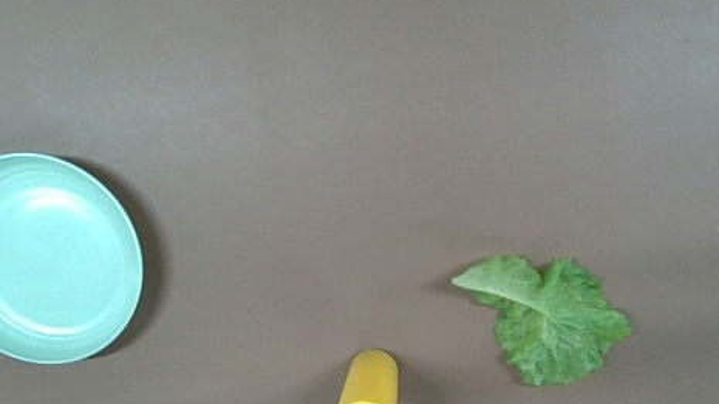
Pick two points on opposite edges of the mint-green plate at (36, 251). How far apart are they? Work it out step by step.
True span ≈ 19.7 cm
Opposite edges: (37, 155), (37, 362)
Span in the image = 362 − 155 = 207 px
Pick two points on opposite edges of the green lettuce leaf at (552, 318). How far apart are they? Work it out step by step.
True span ≈ 13.8 cm
Opposite edges: (509, 255), (590, 372)
Span in the image = √((590 − 509)² + (372 − 255)²) = 142 px
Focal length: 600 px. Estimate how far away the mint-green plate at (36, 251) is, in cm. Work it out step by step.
Depth = focal length × true span ÷ span in the image = 600 × 19.7 ÷ 207 = 57.1 cm
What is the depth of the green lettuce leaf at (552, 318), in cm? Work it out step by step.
Depth = focal length × true span ÷ span in the image = 600 × 13.8 ÷ 142 = 58.3 cm
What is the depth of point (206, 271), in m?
0.573
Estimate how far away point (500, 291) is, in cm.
53.1
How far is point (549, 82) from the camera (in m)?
0.528
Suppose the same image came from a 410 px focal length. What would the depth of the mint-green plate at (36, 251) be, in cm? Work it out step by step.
Depth = focal length × true span ÷ span in the image = 410 × 19.7 ÷ 207 = 39.0 cm
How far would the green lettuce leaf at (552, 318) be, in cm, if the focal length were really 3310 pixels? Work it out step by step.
Depth = focal length × true span ÷ span in the image = 3310 × 13.8 ÷ 142 = 321.7 cm
